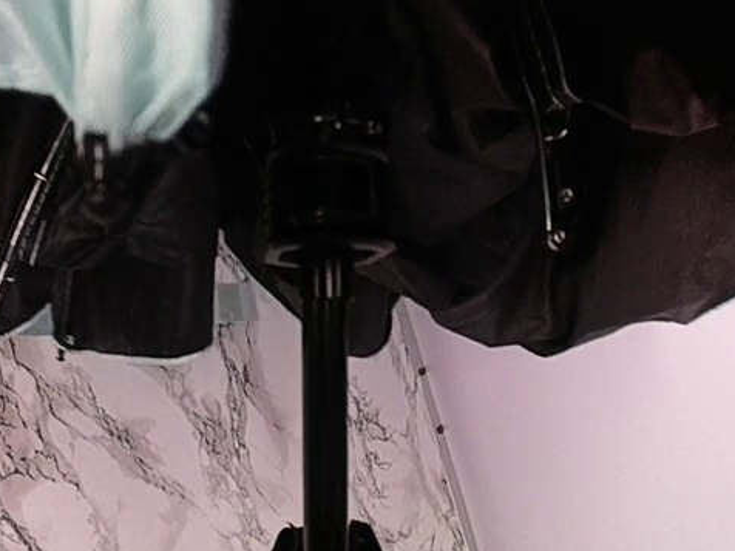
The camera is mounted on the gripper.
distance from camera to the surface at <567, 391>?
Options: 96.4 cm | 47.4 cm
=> 47.4 cm
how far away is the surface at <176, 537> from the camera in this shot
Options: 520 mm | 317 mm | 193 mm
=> 317 mm
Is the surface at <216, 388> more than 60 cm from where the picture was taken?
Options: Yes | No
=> No
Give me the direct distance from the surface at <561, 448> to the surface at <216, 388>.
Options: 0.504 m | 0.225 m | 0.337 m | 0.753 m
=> 0.337 m
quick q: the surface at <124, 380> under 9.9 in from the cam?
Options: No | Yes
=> No
